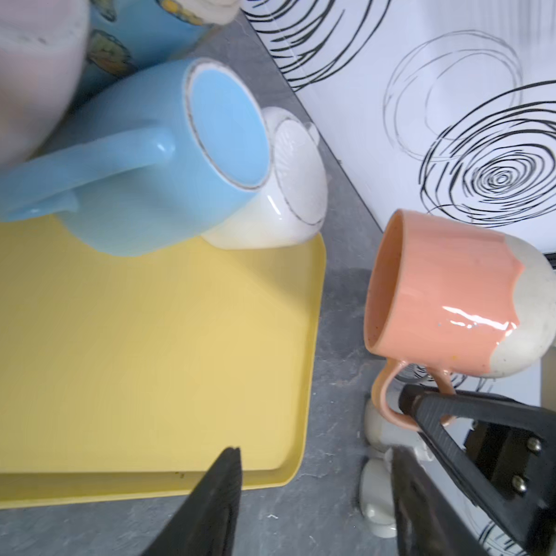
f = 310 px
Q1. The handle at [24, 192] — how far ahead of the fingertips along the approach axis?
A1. 63 millimetres

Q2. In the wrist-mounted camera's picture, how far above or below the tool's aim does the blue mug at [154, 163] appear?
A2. 71 millimetres up

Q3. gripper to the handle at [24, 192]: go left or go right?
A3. Left

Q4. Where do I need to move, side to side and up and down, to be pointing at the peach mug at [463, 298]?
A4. 76 millimetres right, 10 millimetres up

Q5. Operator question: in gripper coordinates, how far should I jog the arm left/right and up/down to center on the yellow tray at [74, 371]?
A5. 130 millimetres left, 28 millimetres down

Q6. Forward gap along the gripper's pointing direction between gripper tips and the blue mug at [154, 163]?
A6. 78 millimetres

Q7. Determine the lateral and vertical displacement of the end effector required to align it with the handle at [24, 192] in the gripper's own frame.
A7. 113 millimetres left, 63 millimetres up

